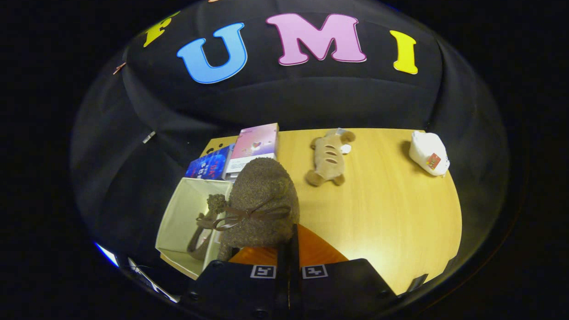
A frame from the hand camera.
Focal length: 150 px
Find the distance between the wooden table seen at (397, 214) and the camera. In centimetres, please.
30.9 cm
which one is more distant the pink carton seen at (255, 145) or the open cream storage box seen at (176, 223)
The pink carton
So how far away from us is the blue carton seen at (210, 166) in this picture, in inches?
20.9 in
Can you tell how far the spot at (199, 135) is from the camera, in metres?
0.824 m
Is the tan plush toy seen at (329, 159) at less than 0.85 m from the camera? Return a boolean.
True
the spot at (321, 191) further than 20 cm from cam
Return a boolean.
True
